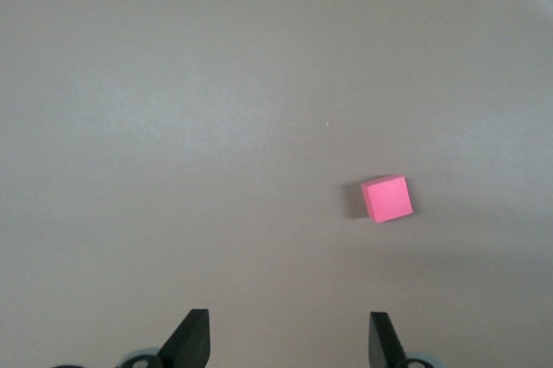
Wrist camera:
Where is the pink cube @ x=385, y=194 left-right relative to the gripper fingers, and how far, in cm? Count right as positive.
=> 12.1
Report the distance the pink cube @ x=385, y=194 lies ahead of the fingertips along the gripper's heading. Report lengths in cm.
=> 41.6
vertical gripper-frame offset to the pink cube @ x=385, y=194, in cm? Positive means up.
=> 3.3
